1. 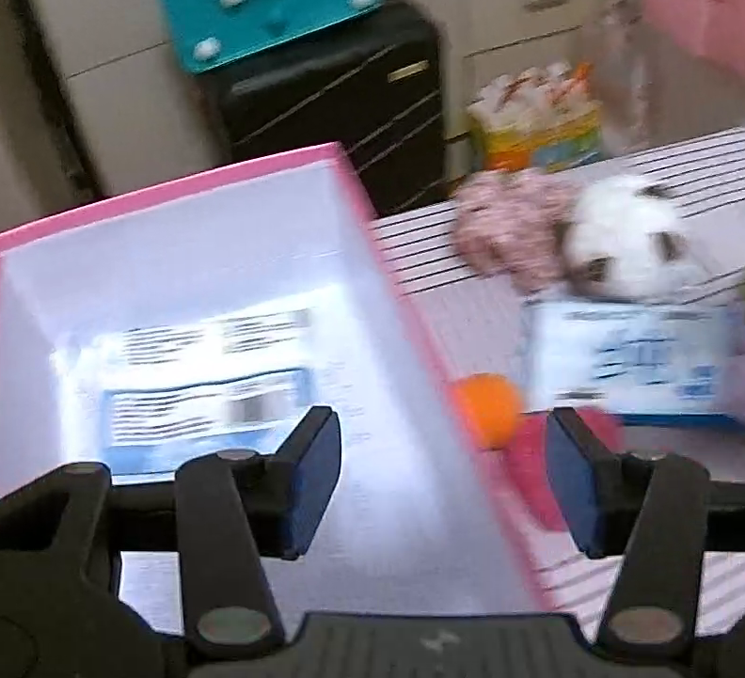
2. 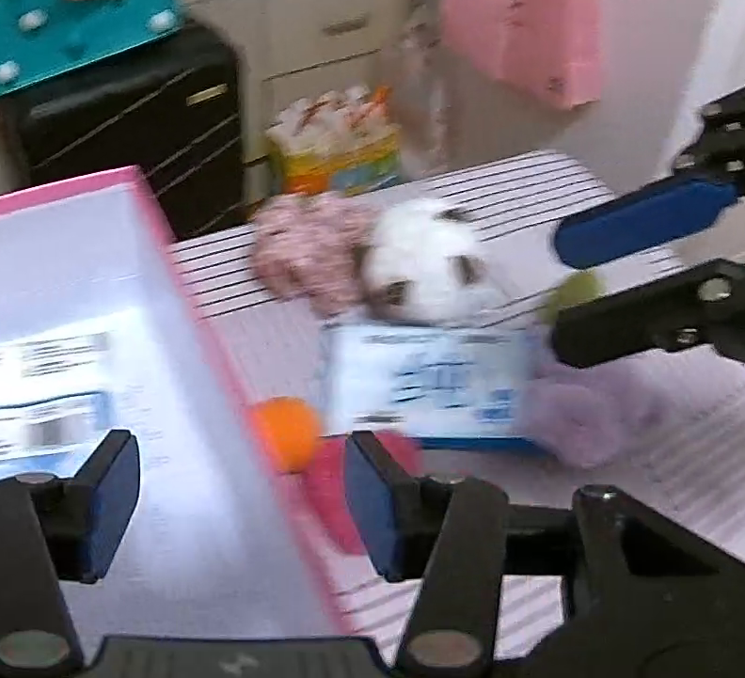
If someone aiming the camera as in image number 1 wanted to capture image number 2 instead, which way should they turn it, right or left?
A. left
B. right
B

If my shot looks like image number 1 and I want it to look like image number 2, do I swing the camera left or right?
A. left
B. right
B

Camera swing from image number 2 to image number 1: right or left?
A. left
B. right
A

